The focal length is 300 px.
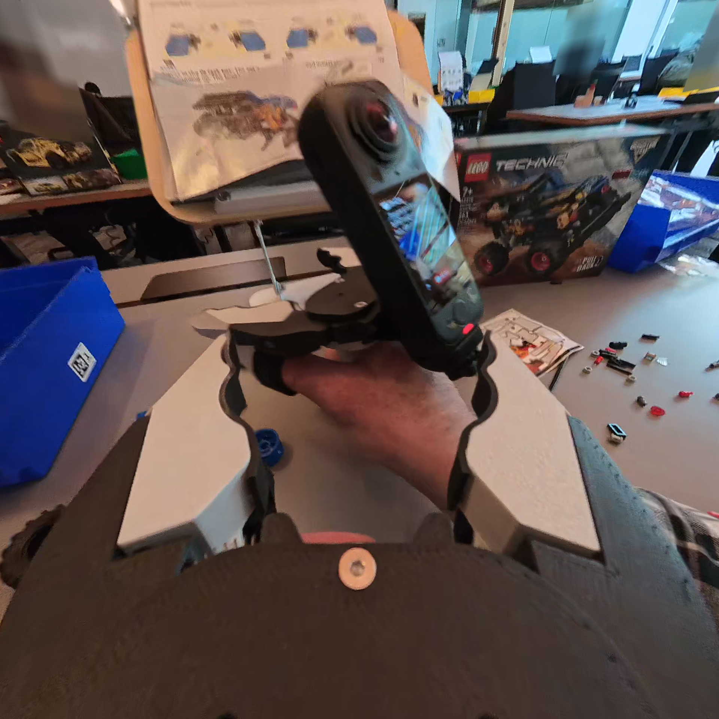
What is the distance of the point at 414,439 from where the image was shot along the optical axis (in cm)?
15.7

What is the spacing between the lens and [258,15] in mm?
349

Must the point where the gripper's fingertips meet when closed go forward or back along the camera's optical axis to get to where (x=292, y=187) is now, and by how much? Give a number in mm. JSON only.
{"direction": "forward", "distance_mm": 170}

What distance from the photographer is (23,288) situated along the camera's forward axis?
0.40 meters

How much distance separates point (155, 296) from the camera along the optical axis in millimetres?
530

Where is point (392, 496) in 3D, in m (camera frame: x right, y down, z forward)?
(0.028, 0.115, 0.253)

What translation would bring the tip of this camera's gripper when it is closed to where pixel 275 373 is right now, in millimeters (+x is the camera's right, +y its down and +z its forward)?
(-51, 24, 32)

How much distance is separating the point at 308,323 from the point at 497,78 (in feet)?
23.07

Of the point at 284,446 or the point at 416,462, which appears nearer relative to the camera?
the point at 416,462

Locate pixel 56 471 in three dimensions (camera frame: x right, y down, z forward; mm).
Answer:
(-289, 107, 287)

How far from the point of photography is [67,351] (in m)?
0.33

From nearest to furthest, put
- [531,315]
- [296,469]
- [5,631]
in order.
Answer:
[5,631] < [296,469] < [531,315]

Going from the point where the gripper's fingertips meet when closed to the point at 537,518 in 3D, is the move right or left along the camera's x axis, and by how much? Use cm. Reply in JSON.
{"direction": "right", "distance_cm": 3.5}

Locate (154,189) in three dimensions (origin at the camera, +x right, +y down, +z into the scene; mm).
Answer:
(-220, -183, 324)

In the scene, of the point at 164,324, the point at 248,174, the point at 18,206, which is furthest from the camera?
the point at 18,206

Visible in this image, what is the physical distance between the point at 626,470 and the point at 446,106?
15.496 ft

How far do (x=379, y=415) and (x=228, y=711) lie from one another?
0.418ft

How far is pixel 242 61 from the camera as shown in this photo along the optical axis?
341 millimetres

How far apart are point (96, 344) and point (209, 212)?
23.3 centimetres

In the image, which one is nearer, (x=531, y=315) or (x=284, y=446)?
(x=284, y=446)

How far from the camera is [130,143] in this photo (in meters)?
1.99

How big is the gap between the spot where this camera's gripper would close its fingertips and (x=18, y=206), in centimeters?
204.5

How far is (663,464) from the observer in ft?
0.85

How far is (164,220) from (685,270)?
230.2cm

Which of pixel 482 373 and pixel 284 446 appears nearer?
pixel 482 373

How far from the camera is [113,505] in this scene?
0.06 m

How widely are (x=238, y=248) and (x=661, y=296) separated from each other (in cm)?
267.3
